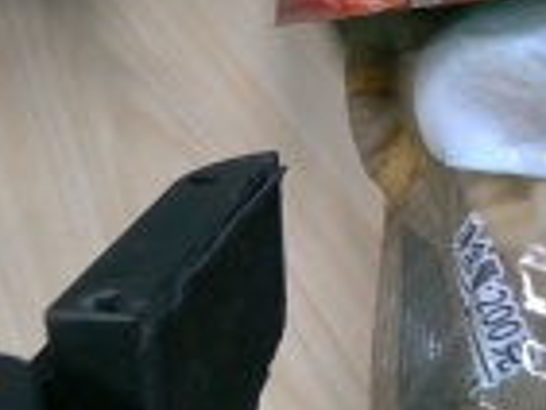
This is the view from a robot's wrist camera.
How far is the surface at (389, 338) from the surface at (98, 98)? About 149 millimeters
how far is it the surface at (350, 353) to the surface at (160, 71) About 119 millimeters
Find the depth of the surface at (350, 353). About 191 millimeters
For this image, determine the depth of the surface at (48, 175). About 255 millimeters
